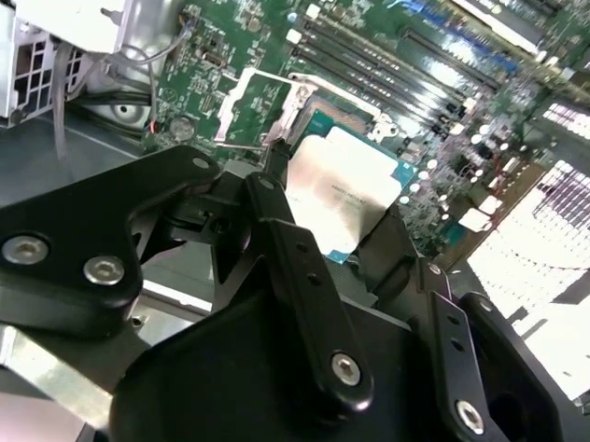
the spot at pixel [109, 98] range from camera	31.4 cm.
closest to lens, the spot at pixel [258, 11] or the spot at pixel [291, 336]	The spot at pixel [291, 336].
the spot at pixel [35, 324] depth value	6.1 cm.
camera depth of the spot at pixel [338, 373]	6.3 cm.
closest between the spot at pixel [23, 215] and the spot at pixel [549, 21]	The spot at pixel [23, 215].
